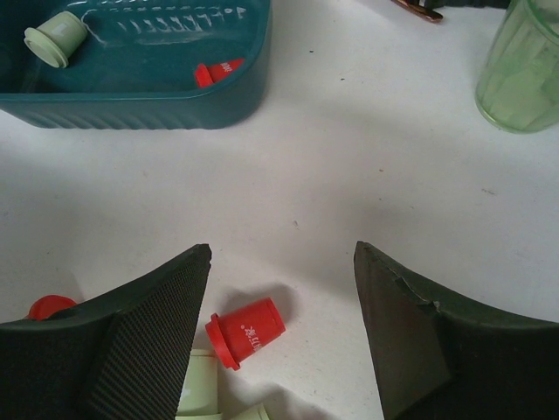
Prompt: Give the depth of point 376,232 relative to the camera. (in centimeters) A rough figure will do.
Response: 24 cm

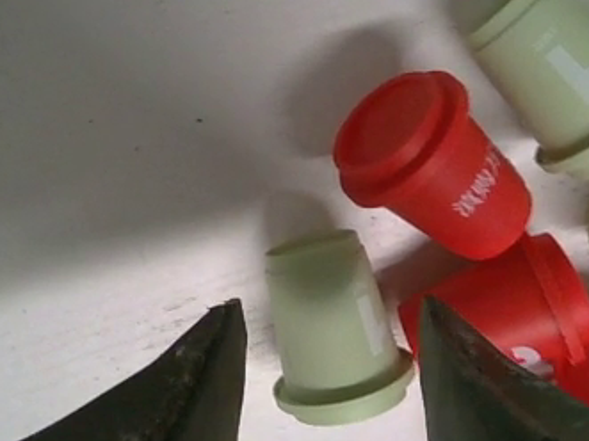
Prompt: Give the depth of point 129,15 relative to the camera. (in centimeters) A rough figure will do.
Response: 16 cm

